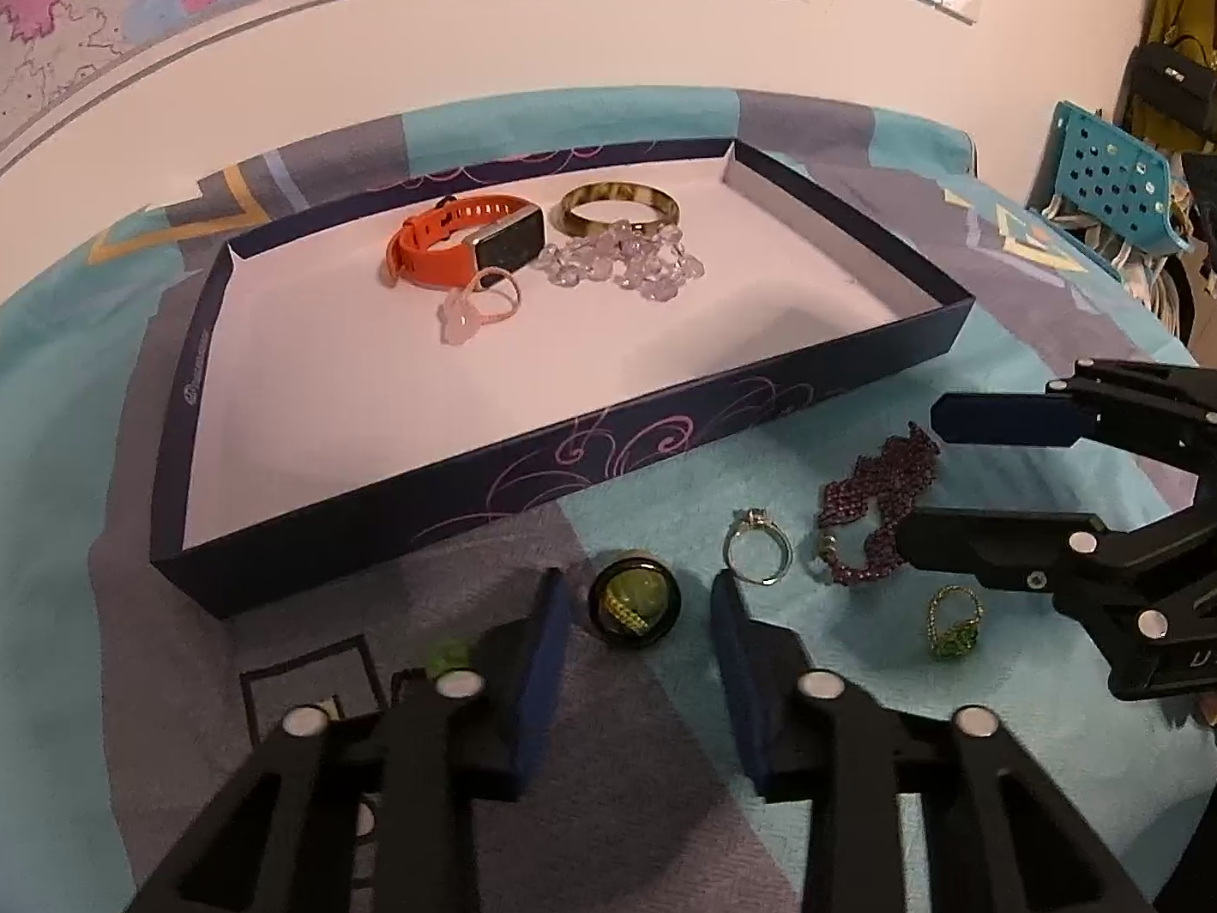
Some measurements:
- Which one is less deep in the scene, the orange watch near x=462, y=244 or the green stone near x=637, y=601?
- the green stone
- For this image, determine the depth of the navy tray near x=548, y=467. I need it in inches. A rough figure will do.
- approx. 5 inches
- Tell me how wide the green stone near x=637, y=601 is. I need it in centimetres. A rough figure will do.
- approx. 2 centimetres
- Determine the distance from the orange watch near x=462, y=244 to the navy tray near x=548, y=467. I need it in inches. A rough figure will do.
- approx. 4 inches
